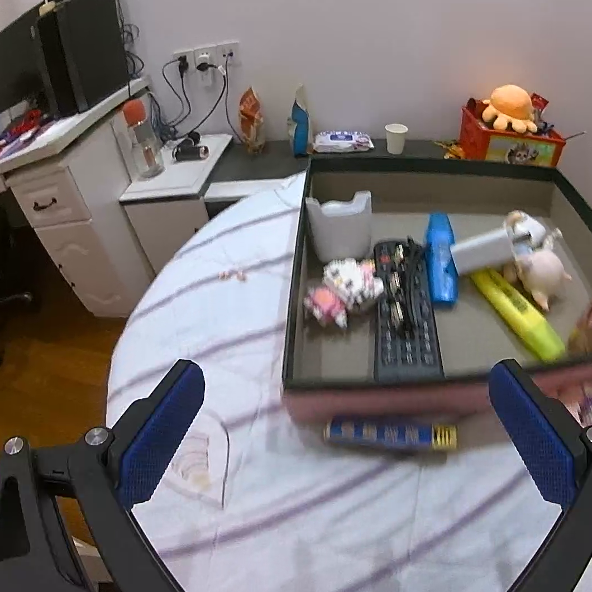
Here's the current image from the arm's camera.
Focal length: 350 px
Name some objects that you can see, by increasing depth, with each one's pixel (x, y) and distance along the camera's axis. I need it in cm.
black remote control: [406, 348]; 21.8 cm
yellow highlighter: [528, 323]; 23.0 cm
blue bottle: [443, 276]; 26.9 cm
white plastic container: [339, 229]; 27.1 cm
orange octopus plush: [509, 105]; 90.3 cm
white paper cup: [396, 133]; 104.8 cm

